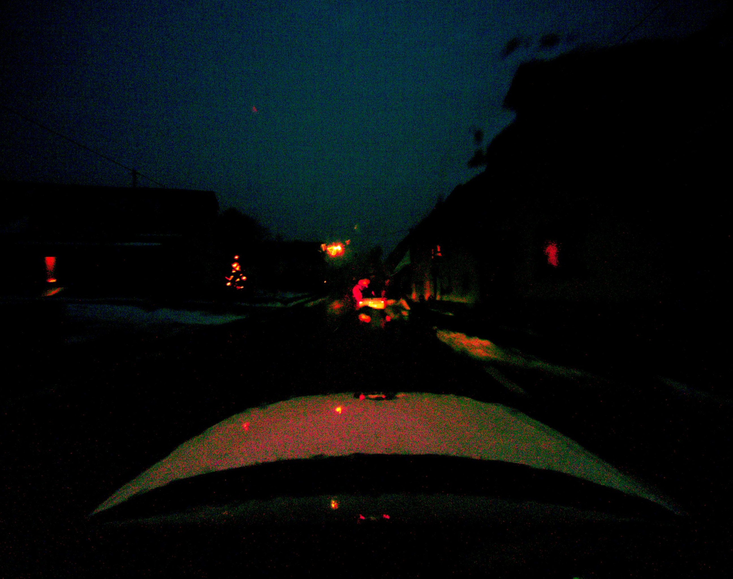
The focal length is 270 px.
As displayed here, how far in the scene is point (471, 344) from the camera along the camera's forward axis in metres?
6.43

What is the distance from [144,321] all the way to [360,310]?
9.75 meters

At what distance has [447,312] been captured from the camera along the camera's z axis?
14.5 metres

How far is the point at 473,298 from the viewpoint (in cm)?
1457

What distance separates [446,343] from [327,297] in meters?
27.8

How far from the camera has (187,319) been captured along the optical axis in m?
12.3

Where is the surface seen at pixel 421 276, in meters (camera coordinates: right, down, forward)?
(4.62, -1.06, 25.31)

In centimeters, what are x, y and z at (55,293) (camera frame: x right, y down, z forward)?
(-2136, 36, 1854)

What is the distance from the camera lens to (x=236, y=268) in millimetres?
25434

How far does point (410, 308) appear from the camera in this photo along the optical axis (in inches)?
726

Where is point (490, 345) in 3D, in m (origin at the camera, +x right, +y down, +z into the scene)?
(2.70, 1.29, 6.24)

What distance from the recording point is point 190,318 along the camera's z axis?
1255 cm

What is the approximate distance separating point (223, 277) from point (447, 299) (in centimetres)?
2395

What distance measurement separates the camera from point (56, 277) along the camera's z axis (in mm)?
19284

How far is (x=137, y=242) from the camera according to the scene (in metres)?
20.3

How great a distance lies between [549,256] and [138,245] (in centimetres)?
2410
